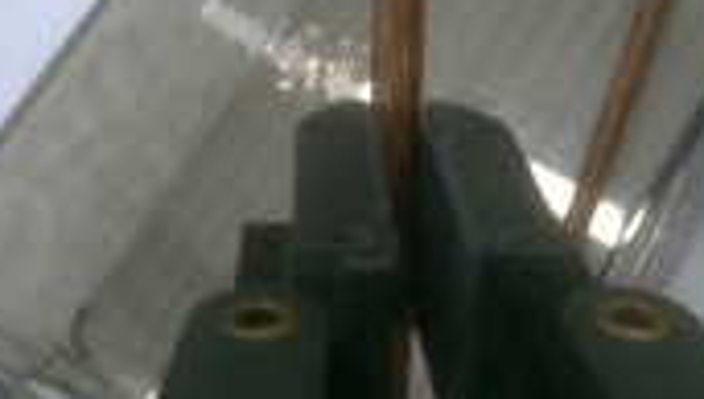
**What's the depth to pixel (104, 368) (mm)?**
The depth is 289 millimeters.

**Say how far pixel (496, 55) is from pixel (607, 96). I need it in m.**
Around 0.04 meters, point to point.

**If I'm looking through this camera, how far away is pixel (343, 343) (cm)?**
The camera is 7 centimeters from pixel (343, 343).

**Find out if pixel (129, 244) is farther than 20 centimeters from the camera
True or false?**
true

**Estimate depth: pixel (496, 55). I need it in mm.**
Pixel (496, 55) sits about 278 millimeters away.

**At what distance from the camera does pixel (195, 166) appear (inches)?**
The depth is 12 inches.

